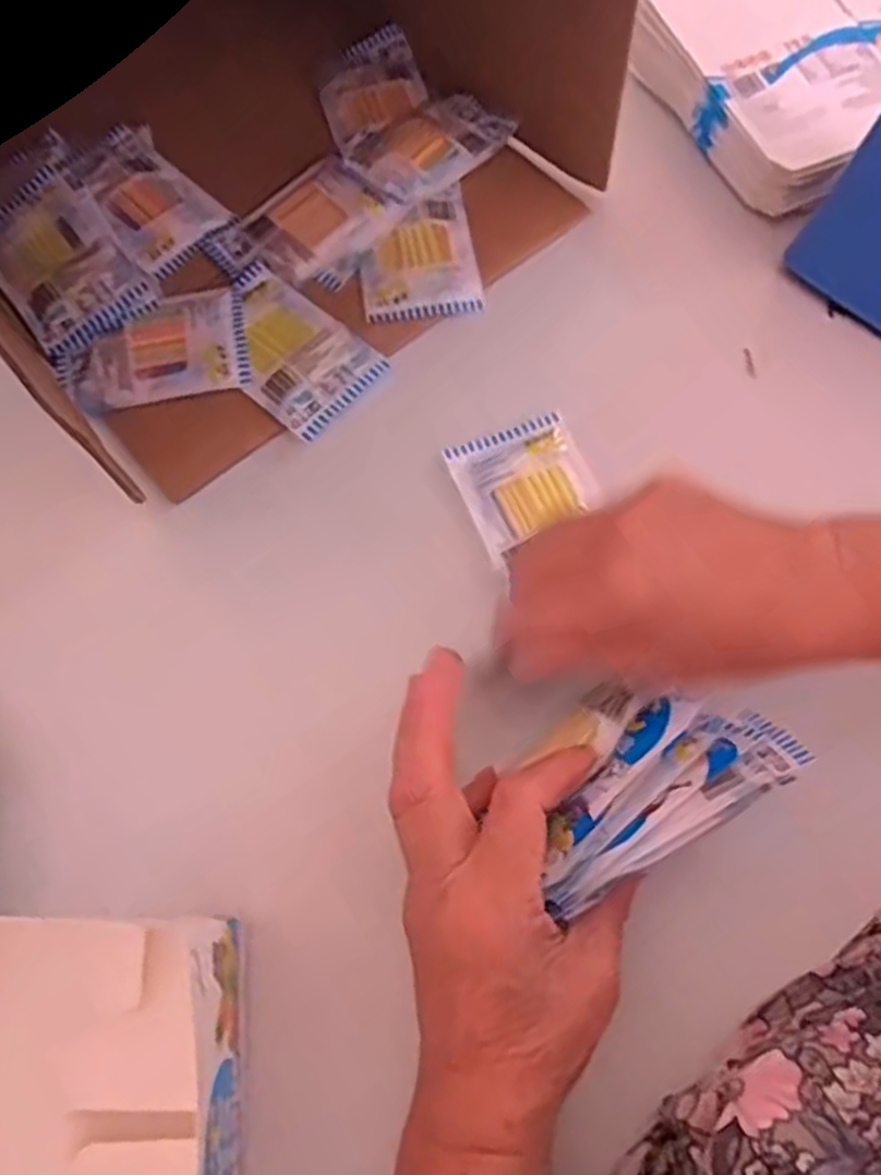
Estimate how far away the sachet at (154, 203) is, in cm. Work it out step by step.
Edges: (96, 139), (193, 252)
Physical span ≈ 8.5 cm
Apparent span = √((193 - 96)² + (252 - 139)²) = 149 px
Focal length ≈ 820 px
Depth = focal length · physical span / apparent span = 820 · 8.5 / 149 = 46.8 cm
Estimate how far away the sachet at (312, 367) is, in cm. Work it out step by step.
Edges: (235, 286), (367, 391)
Physical span ≈ 9.1 cm
Apparent span = √((367 - 235)² + (391 - 286)²) = 169 px
Depth = focal length · physical span / apparent span = 820 · 9.1 / 169 = 44.2 cm
